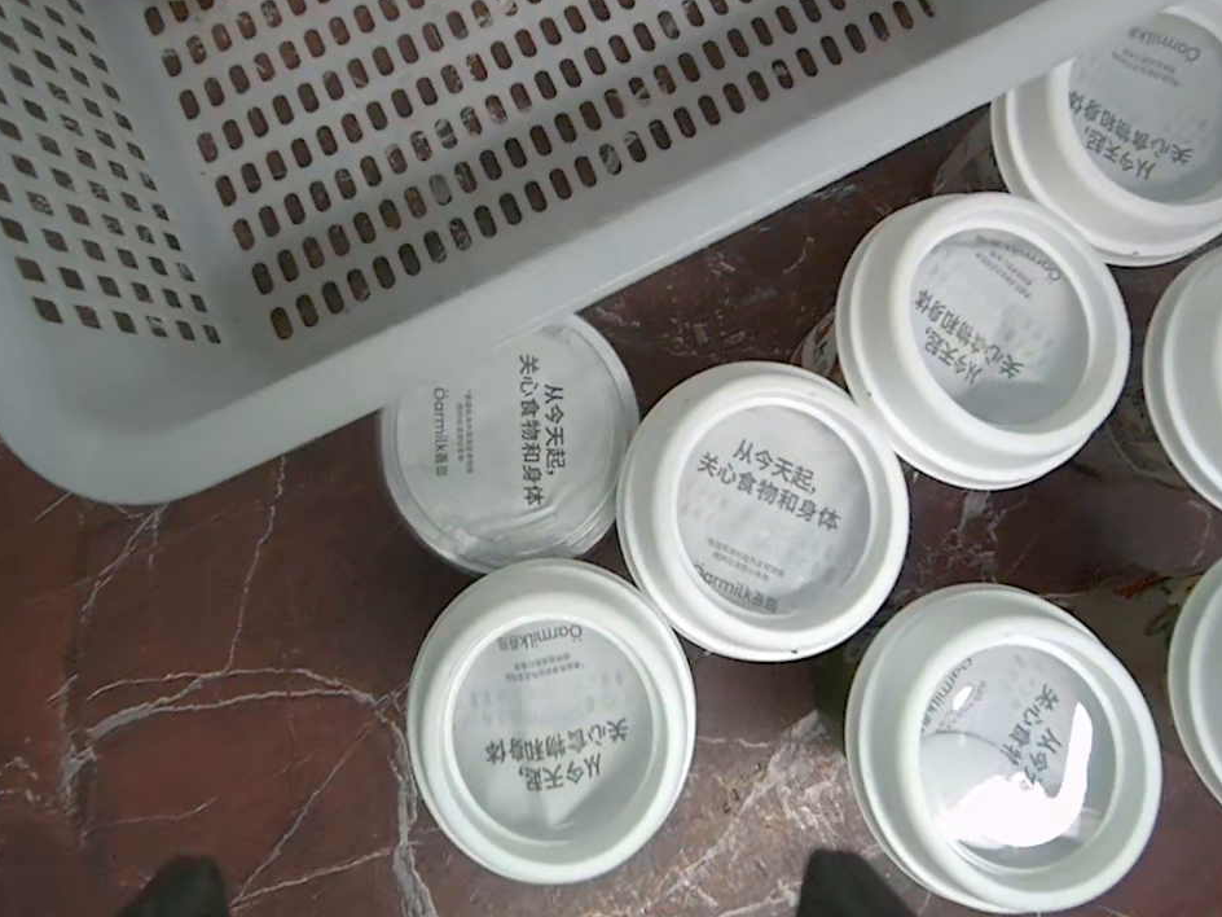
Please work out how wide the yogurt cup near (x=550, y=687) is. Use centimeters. 6.8
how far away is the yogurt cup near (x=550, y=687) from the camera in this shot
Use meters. 0.219
